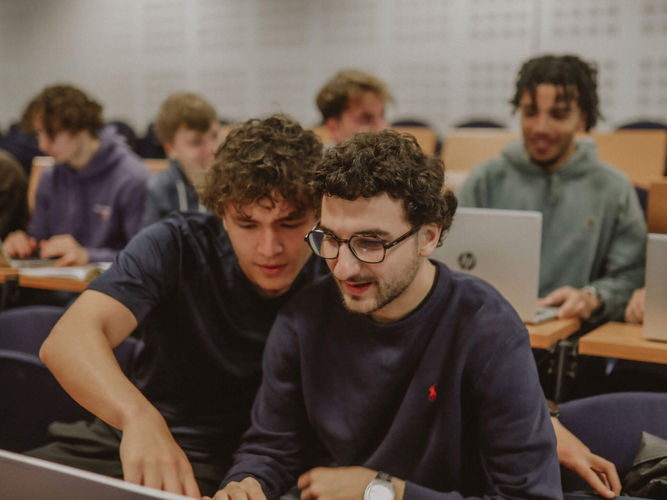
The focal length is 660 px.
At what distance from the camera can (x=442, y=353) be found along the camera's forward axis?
115 centimetres

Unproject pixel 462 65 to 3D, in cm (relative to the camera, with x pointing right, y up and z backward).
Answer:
(117, 169, -608)

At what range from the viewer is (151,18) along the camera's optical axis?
7267 mm

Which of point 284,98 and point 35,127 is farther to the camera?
point 284,98

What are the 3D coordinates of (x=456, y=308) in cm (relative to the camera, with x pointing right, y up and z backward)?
(22, -10, -117)

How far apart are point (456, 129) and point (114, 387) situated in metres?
4.96

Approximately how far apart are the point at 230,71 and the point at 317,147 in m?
5.88

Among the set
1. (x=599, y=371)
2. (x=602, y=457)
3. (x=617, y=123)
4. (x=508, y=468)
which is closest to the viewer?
(x=508, y=468)

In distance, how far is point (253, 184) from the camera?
1335 mm

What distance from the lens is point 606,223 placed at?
2.49m

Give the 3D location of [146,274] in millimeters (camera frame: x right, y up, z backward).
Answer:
(-391, -52, -1392)

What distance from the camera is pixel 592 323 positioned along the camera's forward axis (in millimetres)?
2166

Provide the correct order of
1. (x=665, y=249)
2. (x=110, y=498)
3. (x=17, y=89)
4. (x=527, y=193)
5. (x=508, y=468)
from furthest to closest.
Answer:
(x=17, y=89) → (x=527, y=193) → (x=665, y=249) → (x=508, y=468) → (x=110, y=498)

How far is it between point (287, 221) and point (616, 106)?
503 centimetres

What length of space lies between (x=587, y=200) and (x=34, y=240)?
2.41 meters

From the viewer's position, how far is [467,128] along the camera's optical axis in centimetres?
561

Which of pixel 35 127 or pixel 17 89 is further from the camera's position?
pixel 17 89

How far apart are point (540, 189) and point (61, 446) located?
194 cm

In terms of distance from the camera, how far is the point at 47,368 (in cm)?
158

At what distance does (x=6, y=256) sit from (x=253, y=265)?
5.52ft

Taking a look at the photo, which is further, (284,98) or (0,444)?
(284,98)

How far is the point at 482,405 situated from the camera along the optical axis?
1.09 metres

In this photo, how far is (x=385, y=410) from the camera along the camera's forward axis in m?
1.21
